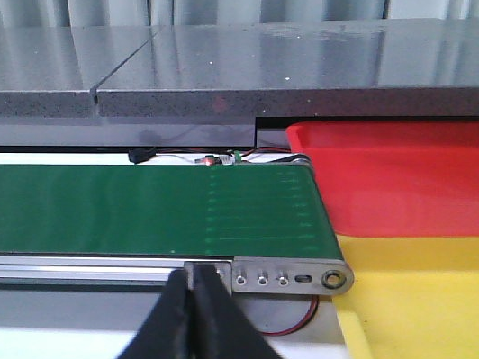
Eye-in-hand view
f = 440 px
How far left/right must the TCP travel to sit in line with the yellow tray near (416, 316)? 17.0 centimeters to the right
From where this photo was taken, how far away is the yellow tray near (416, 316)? 34.1 centimeters
